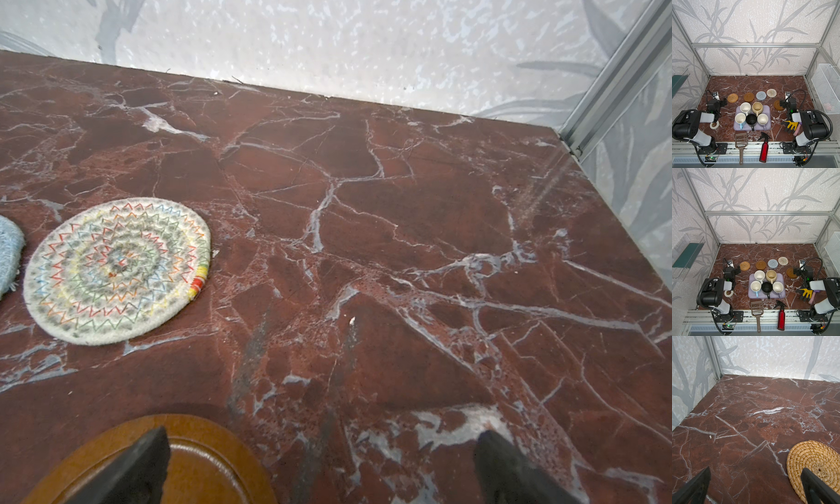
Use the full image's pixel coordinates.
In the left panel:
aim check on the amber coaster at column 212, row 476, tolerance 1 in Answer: No.
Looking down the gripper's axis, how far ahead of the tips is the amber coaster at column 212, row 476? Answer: Approx. 0.7 in.
